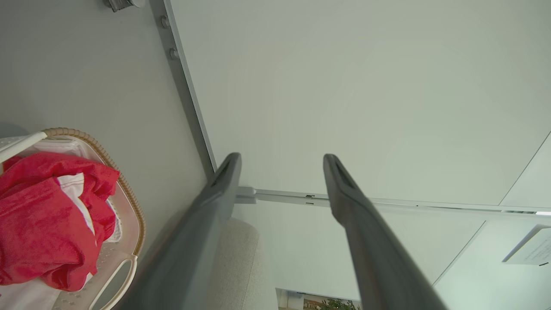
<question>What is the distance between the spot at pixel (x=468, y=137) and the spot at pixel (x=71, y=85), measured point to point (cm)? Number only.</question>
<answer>109.7</answer>
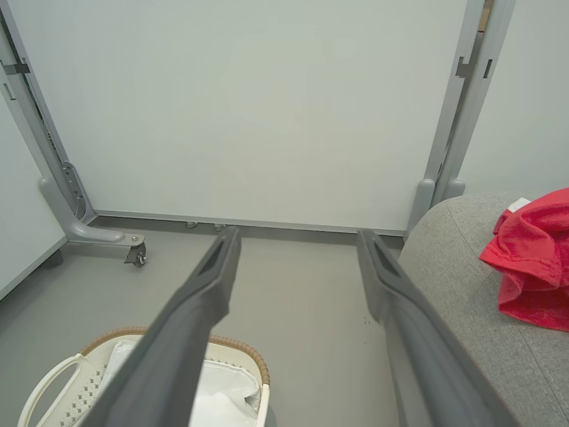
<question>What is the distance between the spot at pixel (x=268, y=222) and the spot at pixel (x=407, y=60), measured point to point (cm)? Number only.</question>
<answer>52.5</answer>
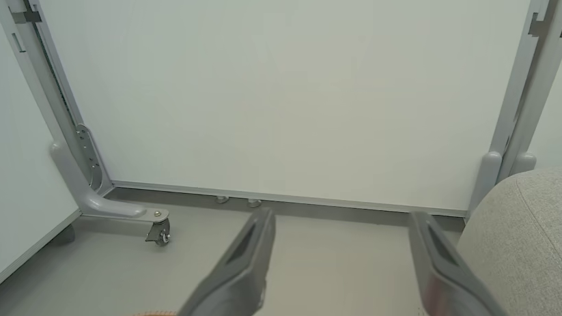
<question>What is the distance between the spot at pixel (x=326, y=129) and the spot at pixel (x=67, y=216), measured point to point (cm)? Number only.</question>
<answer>66.5</answer>
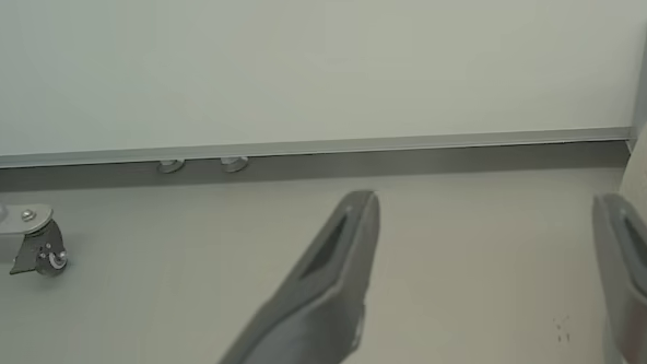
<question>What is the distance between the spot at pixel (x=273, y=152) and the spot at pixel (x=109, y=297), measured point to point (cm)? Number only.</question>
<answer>27.0</answer>
